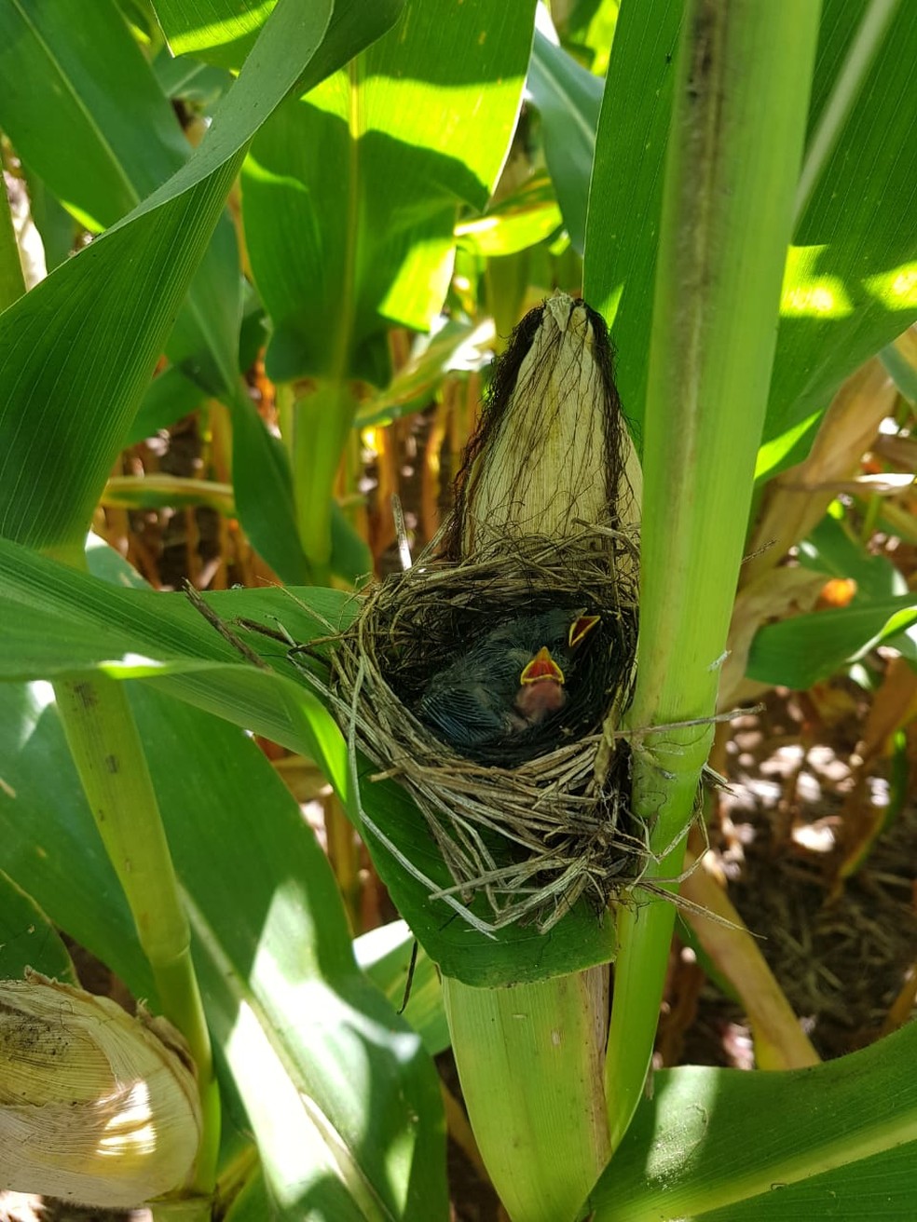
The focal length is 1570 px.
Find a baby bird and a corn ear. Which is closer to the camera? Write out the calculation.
Baby bird: at (506, 680), depth ≈ 53.3 cm
Corn ear: at (552, 438), depth ≈ 46.6 cm
Compare the depths: 46.6 < 53.3
Answer: corn ear
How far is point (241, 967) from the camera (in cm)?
57.9
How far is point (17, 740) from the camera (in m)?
0.574
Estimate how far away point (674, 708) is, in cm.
37.5
